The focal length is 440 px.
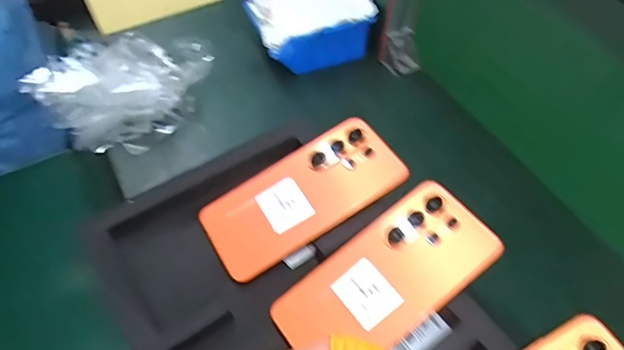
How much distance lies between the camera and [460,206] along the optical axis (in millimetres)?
348

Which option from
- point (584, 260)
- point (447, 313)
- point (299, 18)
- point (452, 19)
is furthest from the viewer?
point (452, 19)

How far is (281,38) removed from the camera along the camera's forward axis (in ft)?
1.754

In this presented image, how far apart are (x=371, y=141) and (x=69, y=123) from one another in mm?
335

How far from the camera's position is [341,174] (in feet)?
1.262

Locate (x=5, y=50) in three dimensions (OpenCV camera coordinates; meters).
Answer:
(-0.485, -0.198, 0.702)

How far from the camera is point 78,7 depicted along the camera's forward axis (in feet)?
2.062

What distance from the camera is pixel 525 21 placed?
0.746 metres

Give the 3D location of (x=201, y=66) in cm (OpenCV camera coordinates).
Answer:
(-13.1, -12.9, 52.5)

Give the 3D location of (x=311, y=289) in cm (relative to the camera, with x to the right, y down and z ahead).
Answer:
(0.0, 8.8, 34.1)

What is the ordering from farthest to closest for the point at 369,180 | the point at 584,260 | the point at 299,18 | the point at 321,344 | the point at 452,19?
the point at 452,19 > the point at 299,18 > the point at 584,260 > the point at 369,180 > the point at 321,344

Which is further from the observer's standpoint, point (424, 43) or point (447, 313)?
point (424, 43)

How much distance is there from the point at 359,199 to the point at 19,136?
69.8 centimetres

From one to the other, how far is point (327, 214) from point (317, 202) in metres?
0.014

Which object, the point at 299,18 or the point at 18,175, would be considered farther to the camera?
the point at 18,175

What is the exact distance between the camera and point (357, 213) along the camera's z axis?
366mm

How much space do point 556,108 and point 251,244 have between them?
66.1 centimetres

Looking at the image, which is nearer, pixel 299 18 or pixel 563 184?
pixel 299 18

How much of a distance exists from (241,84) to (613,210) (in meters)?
0.648

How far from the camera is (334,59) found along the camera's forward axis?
0.553 m

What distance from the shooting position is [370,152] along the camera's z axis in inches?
15.37

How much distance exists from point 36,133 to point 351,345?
786mm

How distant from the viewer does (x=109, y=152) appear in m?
0.491
